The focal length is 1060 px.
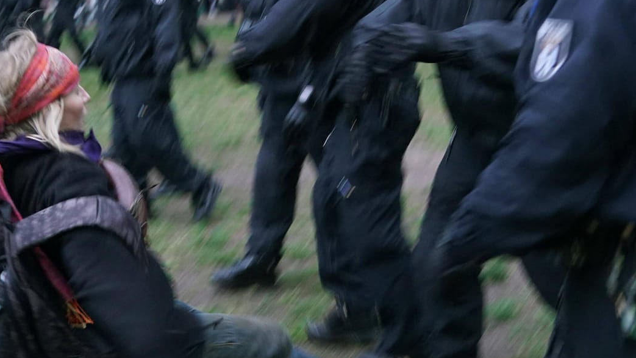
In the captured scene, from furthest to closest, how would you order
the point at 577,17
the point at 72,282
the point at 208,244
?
1. the point at 208,244
2. the point at 72,282
3. the point at 577,17

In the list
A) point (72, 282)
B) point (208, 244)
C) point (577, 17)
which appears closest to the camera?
point (577, 17)

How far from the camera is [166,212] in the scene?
7.16m

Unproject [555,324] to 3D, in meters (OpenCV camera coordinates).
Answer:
(0.55, 0.34, 2.50)

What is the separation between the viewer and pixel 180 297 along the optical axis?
18.0 ft

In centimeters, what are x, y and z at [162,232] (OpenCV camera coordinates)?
(-97, 34, 663)

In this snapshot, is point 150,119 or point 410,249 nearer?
point 410,249

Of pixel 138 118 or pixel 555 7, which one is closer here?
pixel 555 7

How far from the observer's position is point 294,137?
4.29 meters

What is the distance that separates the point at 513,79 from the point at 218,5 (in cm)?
2437

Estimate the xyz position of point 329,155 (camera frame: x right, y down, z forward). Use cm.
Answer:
(5, -9, 422)

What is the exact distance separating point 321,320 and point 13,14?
9406mm

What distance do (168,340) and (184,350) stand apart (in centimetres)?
15

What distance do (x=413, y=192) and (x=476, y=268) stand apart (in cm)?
555

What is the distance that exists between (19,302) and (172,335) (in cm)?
38

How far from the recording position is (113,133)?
6.82 metres

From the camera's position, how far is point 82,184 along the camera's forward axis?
2533mm

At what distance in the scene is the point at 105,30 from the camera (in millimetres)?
6640

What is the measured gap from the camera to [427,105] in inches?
461

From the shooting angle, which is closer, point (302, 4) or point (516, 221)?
point (516, 221)

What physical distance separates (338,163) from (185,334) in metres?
1.54

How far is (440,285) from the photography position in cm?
215

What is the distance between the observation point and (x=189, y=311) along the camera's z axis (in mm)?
2968
